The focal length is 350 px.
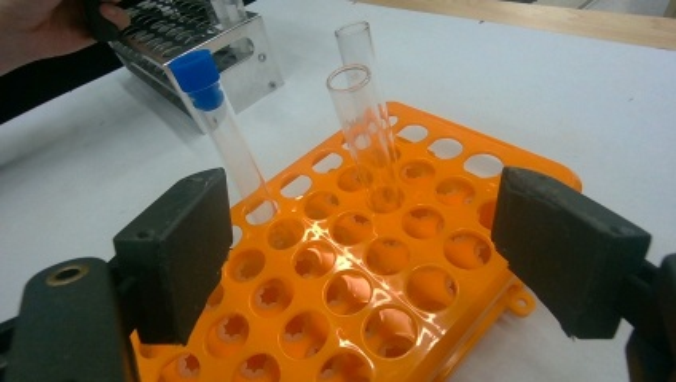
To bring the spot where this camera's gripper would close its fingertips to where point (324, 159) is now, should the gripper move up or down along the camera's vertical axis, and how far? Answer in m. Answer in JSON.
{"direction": "up", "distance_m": 0.025}

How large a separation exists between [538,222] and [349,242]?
8.9 centimetres

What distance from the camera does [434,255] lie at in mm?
139

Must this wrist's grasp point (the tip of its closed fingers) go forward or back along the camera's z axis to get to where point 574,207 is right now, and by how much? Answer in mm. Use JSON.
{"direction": "back", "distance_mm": 39}

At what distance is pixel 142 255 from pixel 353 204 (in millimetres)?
110

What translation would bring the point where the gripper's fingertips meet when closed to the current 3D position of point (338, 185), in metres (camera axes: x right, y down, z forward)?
(-0.008, -0.009, 0.067)

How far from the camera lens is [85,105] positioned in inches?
17.39

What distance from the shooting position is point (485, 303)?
0.408 ft

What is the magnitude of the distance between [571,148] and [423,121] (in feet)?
0.35

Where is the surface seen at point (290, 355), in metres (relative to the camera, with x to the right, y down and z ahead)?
(-0.017, 0.060, 0.126)

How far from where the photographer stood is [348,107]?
0.385 ft

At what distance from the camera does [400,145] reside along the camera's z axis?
0.619ft

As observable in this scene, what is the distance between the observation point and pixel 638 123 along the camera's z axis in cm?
22.6

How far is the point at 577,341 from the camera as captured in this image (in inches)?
6.03

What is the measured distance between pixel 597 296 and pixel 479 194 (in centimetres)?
9.0

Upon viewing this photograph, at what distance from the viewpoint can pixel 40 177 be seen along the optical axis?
0.35 metres

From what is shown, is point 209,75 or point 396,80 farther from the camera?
point 396,80

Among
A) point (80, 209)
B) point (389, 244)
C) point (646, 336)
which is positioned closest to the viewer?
point (646, 336)

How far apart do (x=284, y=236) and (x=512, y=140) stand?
0.17m

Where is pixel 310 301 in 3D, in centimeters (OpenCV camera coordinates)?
(-1.1, 4.4, 13.7)

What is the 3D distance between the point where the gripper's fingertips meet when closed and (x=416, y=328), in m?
0.05

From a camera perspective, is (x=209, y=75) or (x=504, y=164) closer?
(x=209, y=75)

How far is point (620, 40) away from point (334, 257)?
14.41 inches

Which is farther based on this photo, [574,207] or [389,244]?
[389,244]

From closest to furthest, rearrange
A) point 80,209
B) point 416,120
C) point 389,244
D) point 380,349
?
point 380,349, point 389,244, point 416,120, point 80,209

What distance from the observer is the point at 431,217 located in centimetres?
15.5

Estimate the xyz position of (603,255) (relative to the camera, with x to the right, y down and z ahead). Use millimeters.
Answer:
(50, 12, 65)
